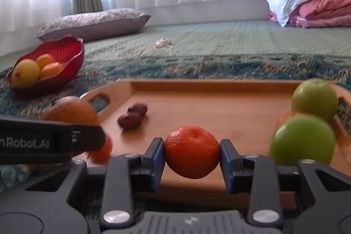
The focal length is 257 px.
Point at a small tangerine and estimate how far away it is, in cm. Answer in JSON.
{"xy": [192, 152], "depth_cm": 12.9}
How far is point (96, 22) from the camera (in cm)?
133.8
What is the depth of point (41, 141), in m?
0.10
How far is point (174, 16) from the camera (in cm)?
176.9
